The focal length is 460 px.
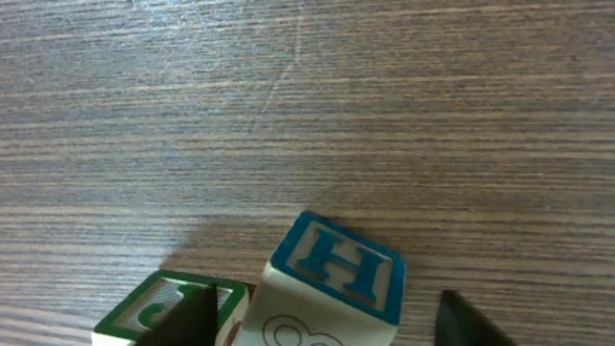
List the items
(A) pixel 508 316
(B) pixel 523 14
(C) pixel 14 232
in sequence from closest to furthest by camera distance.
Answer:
(B) pixel 523 14 < (A) pixel 508 316 < (C) pixel 14 232

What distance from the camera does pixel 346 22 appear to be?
0.107 m

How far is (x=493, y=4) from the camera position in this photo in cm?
9.8

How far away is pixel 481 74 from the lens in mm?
103

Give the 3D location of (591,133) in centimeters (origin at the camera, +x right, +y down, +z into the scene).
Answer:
(6.5, -0.9, 10.2)

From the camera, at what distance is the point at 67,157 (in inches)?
5.40

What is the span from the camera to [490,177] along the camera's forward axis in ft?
0.361

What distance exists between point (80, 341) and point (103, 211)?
50mm

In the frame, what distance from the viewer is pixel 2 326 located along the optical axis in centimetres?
16.6

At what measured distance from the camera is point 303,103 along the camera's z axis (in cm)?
11.5

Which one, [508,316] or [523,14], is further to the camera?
[508,316]

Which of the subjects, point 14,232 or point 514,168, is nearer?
point 514,168

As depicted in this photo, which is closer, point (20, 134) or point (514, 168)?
point (514, 168)

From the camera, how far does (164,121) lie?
12.6 cm

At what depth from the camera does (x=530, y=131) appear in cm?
10.5

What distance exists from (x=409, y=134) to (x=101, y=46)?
0.085 m

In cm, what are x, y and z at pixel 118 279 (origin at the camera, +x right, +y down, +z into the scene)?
(-5.8, 3.3, 14.7)

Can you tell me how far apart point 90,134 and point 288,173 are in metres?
0.059

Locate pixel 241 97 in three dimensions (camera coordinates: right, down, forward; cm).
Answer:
(-1.7, -2.0, 11.9)

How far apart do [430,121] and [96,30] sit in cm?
9.1

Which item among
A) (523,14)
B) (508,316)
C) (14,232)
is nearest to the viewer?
(523,14)

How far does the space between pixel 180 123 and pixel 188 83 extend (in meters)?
0.011

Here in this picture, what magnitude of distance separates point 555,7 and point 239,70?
75 mm
